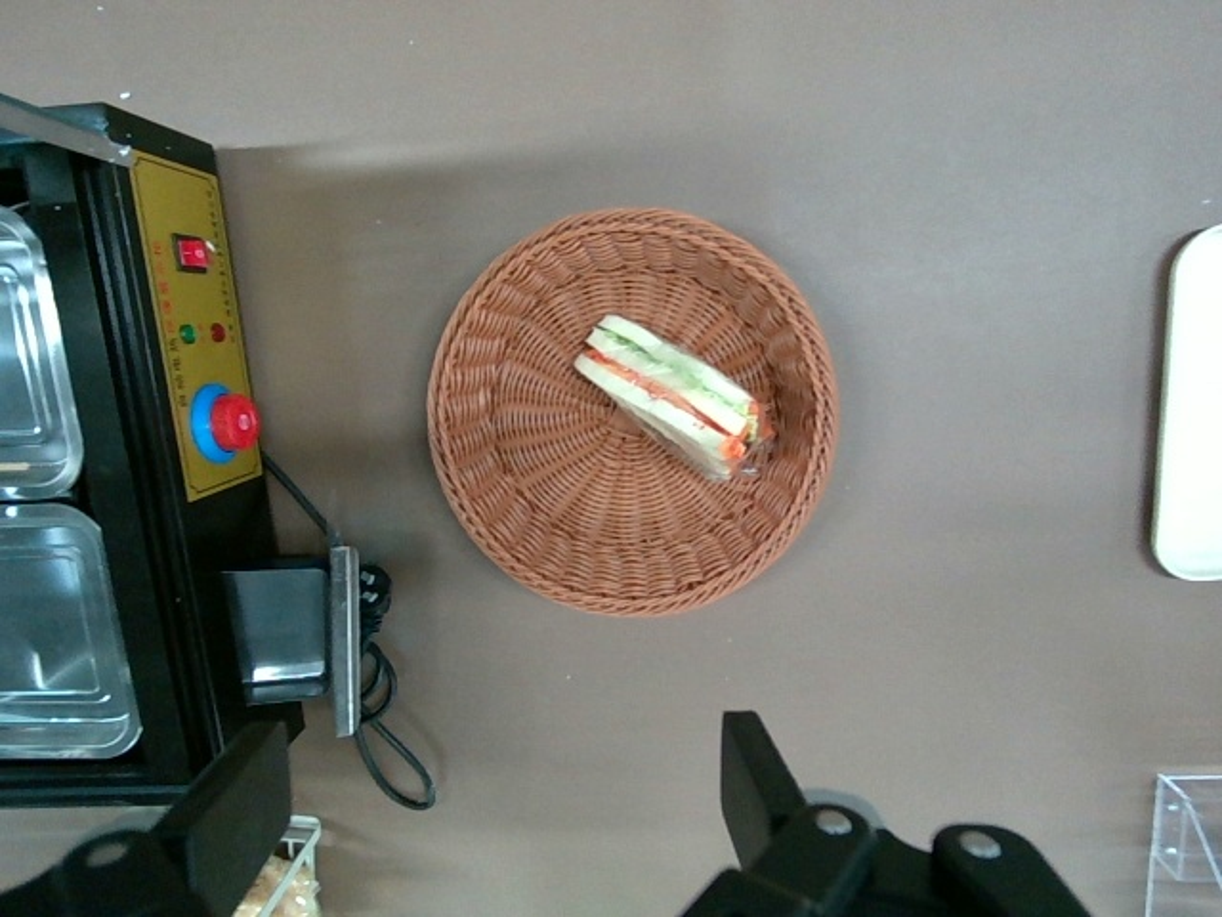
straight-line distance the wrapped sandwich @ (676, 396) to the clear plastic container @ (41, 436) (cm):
41.1
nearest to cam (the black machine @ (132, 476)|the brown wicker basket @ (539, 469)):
black machine
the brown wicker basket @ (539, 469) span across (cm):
29.0
